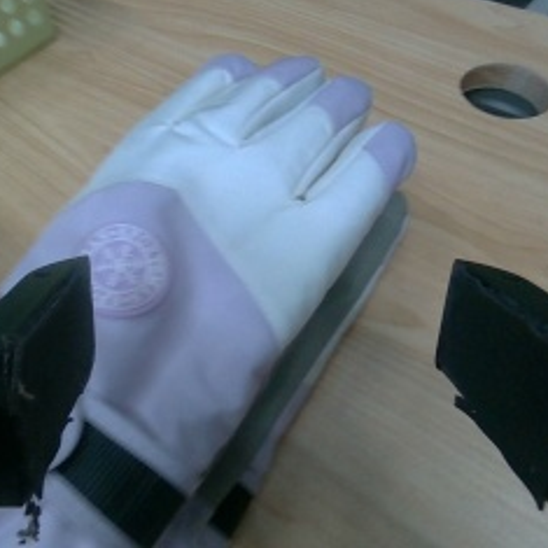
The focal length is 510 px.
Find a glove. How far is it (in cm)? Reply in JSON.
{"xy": [222, 215], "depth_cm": 16.3}
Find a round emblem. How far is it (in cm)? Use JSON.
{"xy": [129, 262], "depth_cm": 14.8}
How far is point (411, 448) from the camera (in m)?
0.184
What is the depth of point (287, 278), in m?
0.152
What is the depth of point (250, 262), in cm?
15.5
